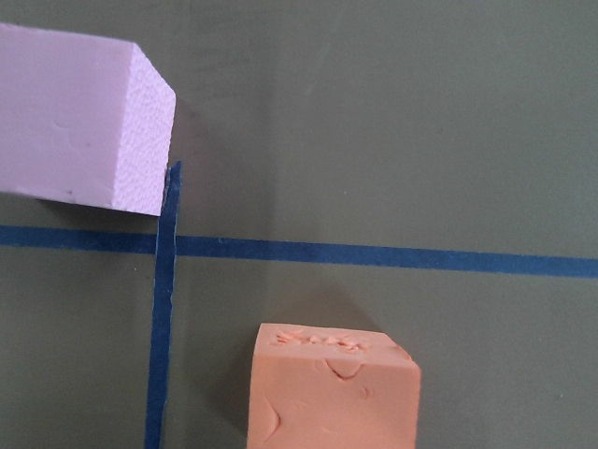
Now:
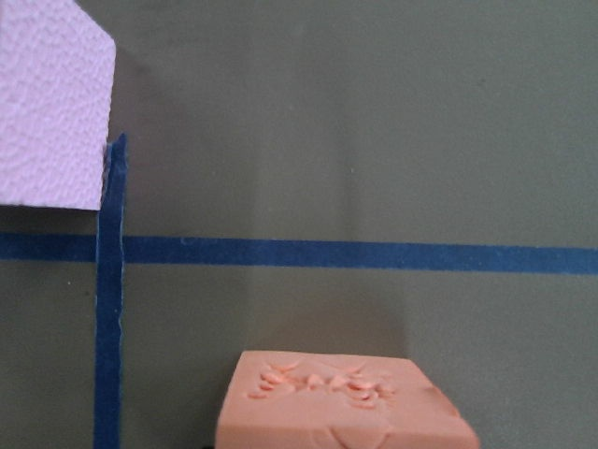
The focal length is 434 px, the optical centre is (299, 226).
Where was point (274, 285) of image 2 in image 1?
[285, 275]
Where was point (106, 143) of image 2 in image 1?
[167, 167]
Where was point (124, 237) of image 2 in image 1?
[177, 236]
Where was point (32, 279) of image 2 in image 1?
[107, 265]
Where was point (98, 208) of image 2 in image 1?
[159, 214]
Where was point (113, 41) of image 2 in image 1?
[175, 94]
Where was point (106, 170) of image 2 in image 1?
[166, 187]
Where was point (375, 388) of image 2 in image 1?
[356, 345]
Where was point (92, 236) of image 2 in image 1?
[154, 235]
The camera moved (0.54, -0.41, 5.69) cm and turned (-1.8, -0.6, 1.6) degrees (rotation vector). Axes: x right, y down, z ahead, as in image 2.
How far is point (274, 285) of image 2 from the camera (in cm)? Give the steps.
Match in image 1: (285, 275)
Lens distortion: small
Without the rotation = (285, 275) rotated by (1.8, 0.6, -1.6) degrees = (291, 262)
Disparity in y = 262 - 285 = -23 px
Pixels from centre = 262 - 226 = 36 px
Depth = (focal length * move down - pixels from centre * move ahead) / disparity = (434 * (-0.41) - 36 * 5.69) / (-23) = (-177.94 - 204.84) / (-23) = -382.78 / (-23) = 16.6 cm
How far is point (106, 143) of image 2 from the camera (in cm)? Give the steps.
Match in image 1: (167, 167)
Lens distortion: small
Without the rotation = (167, 167) rotated by (1.8, 0.6, -1.6) degrees = (170, 157)
Disparity in x = 170 - 106 = 64 px
Pixels from centre = 170 - 299 = -129 px
Depth = (focal length * move right - pixels from centre * move ahead) / disparity = (434 * 0.54 - (-129) * 5.69) / 64 = (234.36 - (-734.01)) / 64 = 968.37 / 64 = 15.1 cm
